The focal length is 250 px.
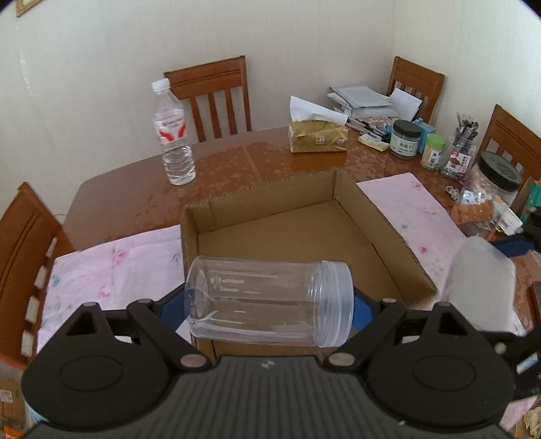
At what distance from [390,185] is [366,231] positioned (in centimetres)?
17.2

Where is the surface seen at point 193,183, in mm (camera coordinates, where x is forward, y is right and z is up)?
(509, -155, 90)

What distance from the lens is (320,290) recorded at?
0.126 metres

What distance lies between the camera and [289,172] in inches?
20.15

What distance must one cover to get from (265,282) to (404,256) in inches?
8.40

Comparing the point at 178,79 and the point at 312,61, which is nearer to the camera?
the point at 178,79

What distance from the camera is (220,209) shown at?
36.9 centimetres

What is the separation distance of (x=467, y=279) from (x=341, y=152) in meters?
0.475

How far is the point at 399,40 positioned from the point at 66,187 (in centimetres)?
217.6

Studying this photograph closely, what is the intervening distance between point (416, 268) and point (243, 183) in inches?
14.00

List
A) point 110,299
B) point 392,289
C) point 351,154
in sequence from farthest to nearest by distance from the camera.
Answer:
point 351,154 > point 110,299 > point 392,289

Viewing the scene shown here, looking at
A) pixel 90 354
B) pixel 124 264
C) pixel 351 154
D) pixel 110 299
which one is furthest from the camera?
pixel 351 154

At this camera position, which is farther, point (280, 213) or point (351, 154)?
point (351, 154)

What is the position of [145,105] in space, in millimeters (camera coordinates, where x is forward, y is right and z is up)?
(1039, -606, 604)

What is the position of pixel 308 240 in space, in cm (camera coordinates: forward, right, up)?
(37.0, 6.0, -2.0)

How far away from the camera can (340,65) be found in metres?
1.169

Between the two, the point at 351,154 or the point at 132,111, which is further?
the point at 132,111

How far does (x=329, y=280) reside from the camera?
0.128 metres

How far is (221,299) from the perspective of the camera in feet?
0.417

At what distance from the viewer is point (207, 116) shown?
1138 millimetres

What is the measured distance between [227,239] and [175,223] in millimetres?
118

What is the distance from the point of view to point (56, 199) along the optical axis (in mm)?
1156

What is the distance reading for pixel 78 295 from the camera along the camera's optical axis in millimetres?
323
